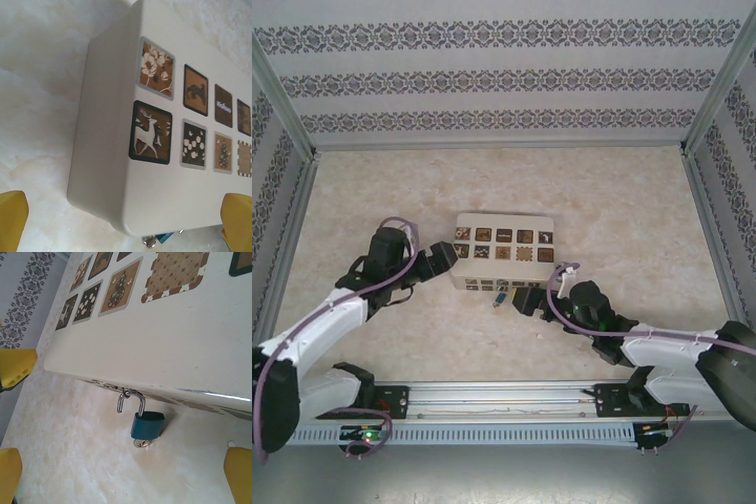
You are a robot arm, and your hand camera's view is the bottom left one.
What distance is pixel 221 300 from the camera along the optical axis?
0.078 m

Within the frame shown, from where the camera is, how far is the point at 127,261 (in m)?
0.151

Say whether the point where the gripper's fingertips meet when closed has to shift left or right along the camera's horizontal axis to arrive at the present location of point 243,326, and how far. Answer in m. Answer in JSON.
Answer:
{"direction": "right", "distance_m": 0.040}

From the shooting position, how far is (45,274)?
2.384 ft

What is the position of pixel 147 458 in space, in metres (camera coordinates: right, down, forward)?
(0.019, 0.073, 0.187)

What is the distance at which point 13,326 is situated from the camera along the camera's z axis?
2.188 ft

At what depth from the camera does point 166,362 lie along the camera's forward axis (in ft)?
0.294

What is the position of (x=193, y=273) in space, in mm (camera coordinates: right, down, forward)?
(31, -48, 94)

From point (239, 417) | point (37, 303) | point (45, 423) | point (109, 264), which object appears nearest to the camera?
point (239, 417)

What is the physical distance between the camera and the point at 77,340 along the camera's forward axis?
174 millimetres

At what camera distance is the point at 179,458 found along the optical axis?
0.163 m

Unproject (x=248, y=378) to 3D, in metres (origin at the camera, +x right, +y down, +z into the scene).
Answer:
(0.038, 0.000, 0.064)

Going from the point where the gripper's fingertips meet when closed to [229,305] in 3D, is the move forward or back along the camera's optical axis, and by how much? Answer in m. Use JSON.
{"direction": "back", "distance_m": 0.018}

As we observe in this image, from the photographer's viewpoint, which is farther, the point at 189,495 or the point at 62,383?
the point at 62,383

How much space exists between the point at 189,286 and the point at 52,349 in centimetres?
16.9

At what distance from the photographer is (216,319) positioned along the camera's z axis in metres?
0.077

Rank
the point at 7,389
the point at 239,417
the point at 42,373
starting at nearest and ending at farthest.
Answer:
the point at 239,417 → the point at 7,389 → the point at 42,373

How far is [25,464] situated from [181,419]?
35.6cm

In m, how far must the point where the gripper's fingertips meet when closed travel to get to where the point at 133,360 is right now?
0.048

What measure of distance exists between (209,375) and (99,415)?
0.681ft

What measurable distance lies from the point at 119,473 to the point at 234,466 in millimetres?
142

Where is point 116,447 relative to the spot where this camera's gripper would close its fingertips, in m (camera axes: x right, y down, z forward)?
(-0.009, 0.038, 0.128)

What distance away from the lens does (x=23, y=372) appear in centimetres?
28.8

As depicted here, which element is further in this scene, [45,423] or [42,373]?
[42,373]

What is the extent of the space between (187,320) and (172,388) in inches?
1.19

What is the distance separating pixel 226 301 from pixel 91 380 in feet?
0.324

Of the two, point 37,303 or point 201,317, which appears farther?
point 37,303
